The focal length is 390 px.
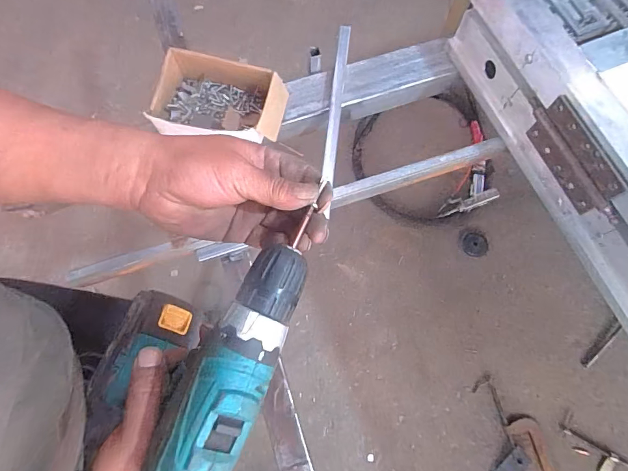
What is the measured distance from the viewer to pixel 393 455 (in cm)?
127.5

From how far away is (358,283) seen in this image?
1428 mm

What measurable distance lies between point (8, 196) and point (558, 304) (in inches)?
62.48

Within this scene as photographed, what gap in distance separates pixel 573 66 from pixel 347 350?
3.532 ft

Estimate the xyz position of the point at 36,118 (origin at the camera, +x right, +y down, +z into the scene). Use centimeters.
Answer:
(-20.2, -8.5, 28.5)

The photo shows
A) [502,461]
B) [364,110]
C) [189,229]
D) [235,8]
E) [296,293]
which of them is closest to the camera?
[296,293]

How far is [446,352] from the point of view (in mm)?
1351

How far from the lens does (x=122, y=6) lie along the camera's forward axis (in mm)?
2061

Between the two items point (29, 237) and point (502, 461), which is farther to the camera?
point (29, 237)

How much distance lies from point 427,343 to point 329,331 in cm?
34.3

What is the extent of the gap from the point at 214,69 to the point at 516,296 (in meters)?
1.272

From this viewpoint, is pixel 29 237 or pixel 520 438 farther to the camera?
pixel 29 237

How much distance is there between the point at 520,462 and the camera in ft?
4.060

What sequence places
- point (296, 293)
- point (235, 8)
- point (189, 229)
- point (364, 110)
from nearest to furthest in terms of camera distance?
1. point (296, 293)
2. point (189, 229)
3. point (364, 110)
4. point (235, 8)

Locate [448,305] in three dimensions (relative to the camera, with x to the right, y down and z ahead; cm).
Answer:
(48.3, 25.1, 140.2)

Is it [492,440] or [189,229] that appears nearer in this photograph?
[189,229]

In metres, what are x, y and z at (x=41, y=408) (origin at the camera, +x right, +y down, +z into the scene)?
(-0.233, 0.148, 0.334)

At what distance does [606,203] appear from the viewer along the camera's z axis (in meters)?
0.529

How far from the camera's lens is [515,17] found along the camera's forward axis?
1.873ft

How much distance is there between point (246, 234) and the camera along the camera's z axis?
31.4cm

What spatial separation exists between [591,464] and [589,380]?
0.258m

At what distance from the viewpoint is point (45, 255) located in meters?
1.484

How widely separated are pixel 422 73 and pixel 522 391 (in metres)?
1.141
